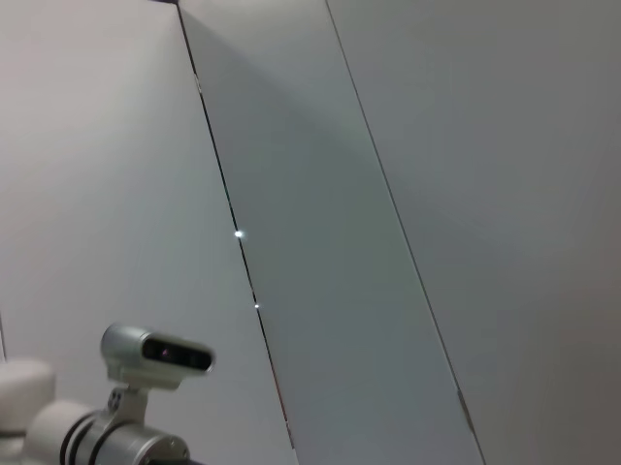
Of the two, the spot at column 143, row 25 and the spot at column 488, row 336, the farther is the spot at column 143, row 25.
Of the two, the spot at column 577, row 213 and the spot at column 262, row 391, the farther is the spot at column 262, row 391.
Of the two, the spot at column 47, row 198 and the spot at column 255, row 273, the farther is the spot at column 255, row 273.
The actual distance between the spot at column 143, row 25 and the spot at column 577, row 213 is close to 91 cm.
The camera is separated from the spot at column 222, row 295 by 103 cm.
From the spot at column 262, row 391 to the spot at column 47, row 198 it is 47 cm.
